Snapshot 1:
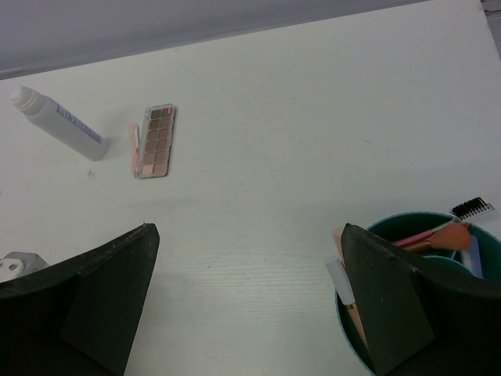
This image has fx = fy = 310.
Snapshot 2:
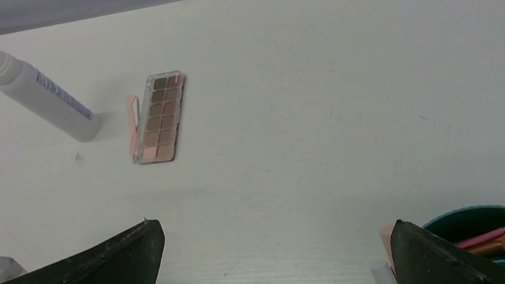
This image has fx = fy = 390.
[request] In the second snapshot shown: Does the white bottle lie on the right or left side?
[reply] Left
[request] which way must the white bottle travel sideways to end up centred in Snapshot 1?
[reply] Right
